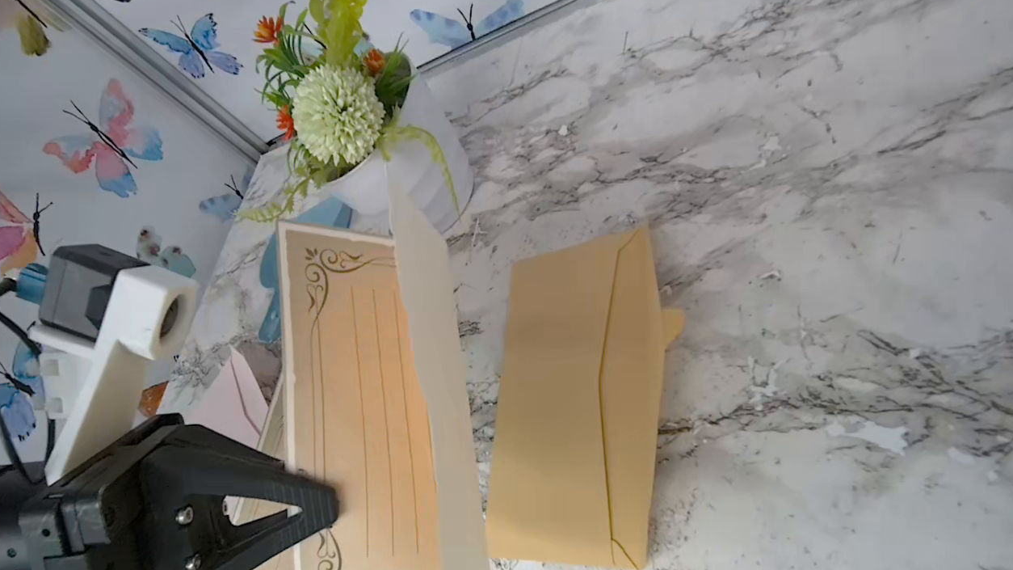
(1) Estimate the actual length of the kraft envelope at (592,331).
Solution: 0.212 m
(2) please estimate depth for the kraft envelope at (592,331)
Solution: 0.360 m
